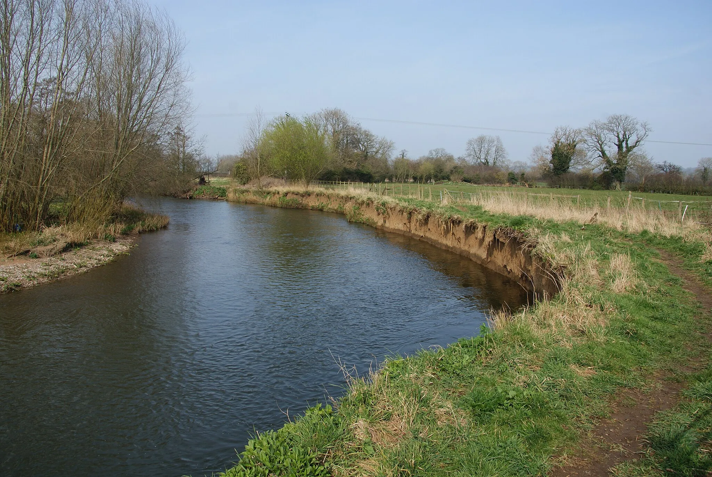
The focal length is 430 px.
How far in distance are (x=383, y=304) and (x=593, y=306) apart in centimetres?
506

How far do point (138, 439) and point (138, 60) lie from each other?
19.6 metres

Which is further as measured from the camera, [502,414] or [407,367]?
[407,367]

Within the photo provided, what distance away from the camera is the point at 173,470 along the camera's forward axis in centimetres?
487

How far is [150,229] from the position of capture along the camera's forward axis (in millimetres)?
22891

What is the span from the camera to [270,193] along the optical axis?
41.2 metres

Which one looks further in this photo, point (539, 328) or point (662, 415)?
point (539, 328)

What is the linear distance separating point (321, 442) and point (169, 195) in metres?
48.7

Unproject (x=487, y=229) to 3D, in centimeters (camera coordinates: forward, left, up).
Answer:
(1622, -494, 34)

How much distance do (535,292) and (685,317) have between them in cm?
421

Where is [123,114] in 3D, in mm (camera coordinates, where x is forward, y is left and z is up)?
(19781, 10623, 5633)

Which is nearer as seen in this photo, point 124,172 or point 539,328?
point 539,328

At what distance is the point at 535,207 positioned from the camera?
694 inches

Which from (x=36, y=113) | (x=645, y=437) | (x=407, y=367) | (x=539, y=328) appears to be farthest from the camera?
(x=36, y=113)

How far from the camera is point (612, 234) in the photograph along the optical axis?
1327 centimetres

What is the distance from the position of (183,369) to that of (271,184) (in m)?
38.2

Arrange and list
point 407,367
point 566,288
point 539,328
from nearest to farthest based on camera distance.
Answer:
point 407,367 < point 539,328 < point 566,288

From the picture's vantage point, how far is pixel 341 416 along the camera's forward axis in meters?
4.62

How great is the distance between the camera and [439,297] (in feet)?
39.0

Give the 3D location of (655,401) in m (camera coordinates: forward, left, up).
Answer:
(4.54, -3.14, -1.70)

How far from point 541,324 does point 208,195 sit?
4469 cm

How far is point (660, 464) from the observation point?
3.51 m

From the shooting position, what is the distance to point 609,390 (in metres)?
4.82
